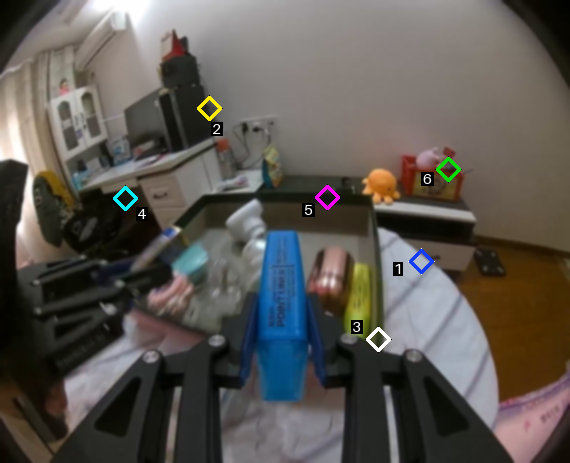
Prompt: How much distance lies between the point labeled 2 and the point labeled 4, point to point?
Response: 59.4 inches

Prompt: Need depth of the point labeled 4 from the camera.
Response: 76.9 inches

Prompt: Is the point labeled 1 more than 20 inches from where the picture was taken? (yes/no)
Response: no

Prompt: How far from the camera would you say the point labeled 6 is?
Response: 34.1 inches

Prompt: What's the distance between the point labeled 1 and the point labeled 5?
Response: 6.3 inches

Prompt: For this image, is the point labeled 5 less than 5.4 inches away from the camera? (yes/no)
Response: no

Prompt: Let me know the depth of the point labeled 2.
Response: 46.7 inches

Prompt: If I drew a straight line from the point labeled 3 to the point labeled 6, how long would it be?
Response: 47.2 inches

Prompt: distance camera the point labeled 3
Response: 5.3 inches

